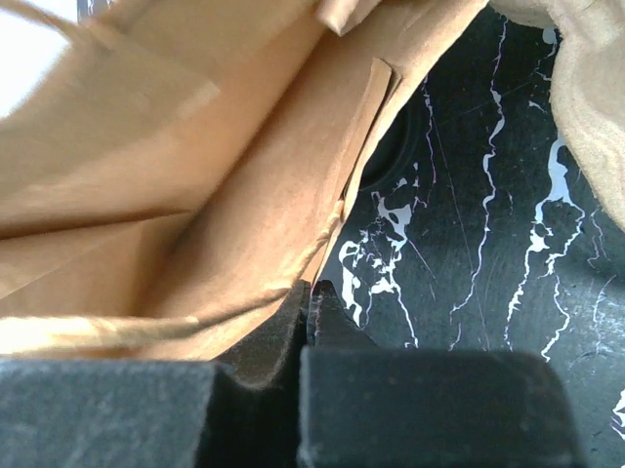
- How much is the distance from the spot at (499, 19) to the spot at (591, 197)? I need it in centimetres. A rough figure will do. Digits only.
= 11
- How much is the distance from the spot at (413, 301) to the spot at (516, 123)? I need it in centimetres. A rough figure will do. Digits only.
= 13
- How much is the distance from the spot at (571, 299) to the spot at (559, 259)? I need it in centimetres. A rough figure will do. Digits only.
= 2
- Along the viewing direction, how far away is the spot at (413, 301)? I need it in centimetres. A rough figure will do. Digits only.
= 28
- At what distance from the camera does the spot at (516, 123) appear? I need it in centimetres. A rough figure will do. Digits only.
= 23
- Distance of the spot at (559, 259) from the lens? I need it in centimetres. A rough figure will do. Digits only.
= 22
